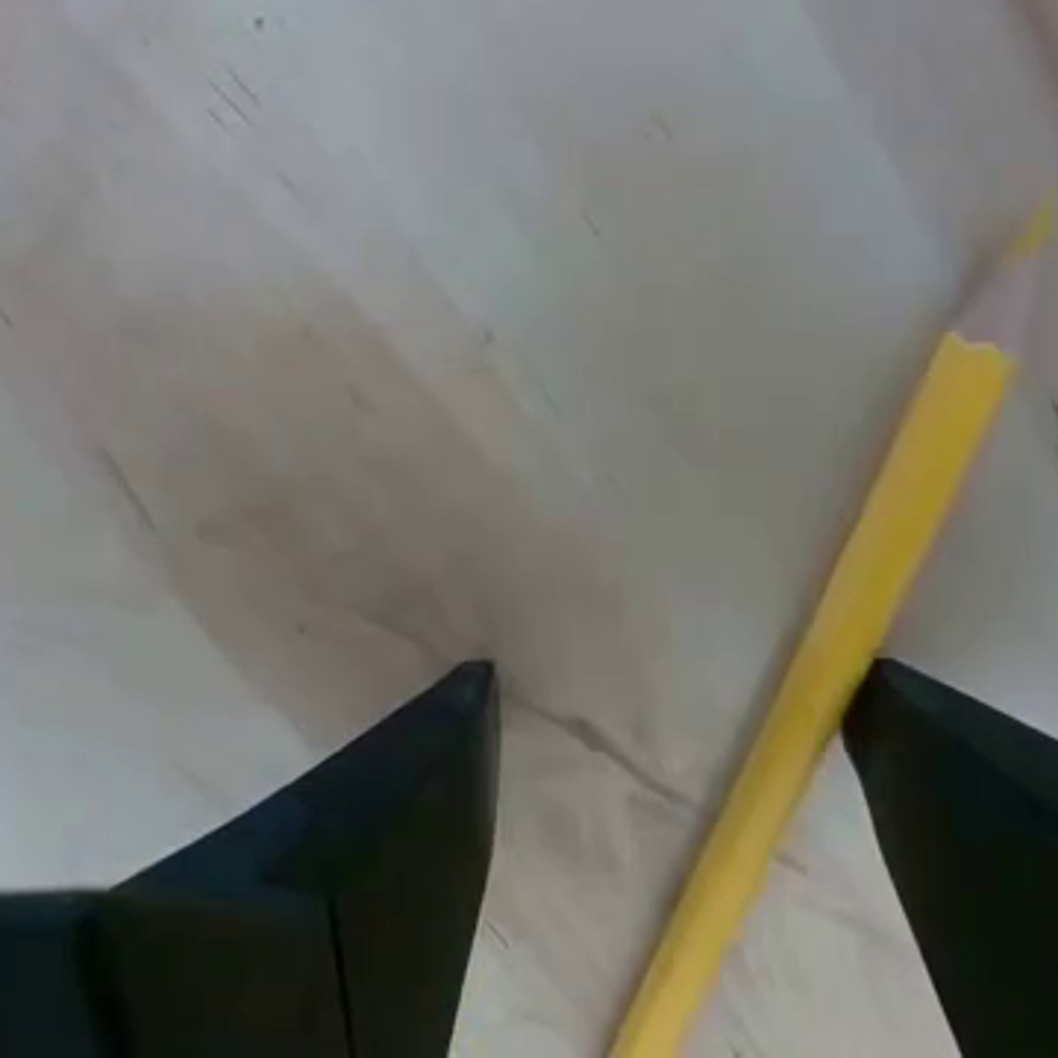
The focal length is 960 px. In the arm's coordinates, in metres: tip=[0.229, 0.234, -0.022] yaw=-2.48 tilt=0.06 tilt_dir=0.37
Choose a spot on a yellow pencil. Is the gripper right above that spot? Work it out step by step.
Yellow pencil: pixel (968, 377)
Where the gripper would land: (676, 707)
Offset right in the image ≈ 0.024 m
Offset up in the image ≈ 0.039 m
Image right, in the arm's axes = (cos(yaw), sin(yaw)) = (cos(-2.48), sin(-2.48)) = (-0.789, -0.614)
Image up, in the arm's axes = (-sin(yaw), cos(yaw)) = (0.614, -0.789)
Move = offset right * image right + offset up * image up = 0.024 * (-0.789, -0.614) + 0.039 * (0.614, -0.789) = (0.005, -0.046) m
Goal = tip + move = (0.229, 0.234) + (0.005, -0.046) = (0.234, 0.188) m
Length of the move = sqrt(0.005^2 + (-0.046)^2) = 0.046 m
Lined up (within 0.02 m)? 0.046 >= 0.02, so no
